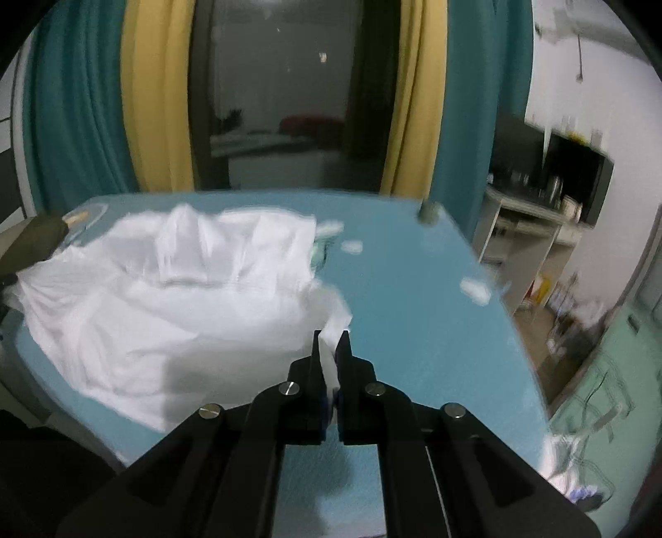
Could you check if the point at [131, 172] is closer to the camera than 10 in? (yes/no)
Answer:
no
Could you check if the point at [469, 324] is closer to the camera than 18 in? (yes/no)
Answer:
yes
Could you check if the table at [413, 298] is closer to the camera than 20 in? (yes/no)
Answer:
yes
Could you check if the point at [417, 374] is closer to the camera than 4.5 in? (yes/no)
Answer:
no
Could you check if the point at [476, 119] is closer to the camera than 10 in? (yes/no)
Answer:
no
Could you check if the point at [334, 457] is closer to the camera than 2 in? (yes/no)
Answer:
no
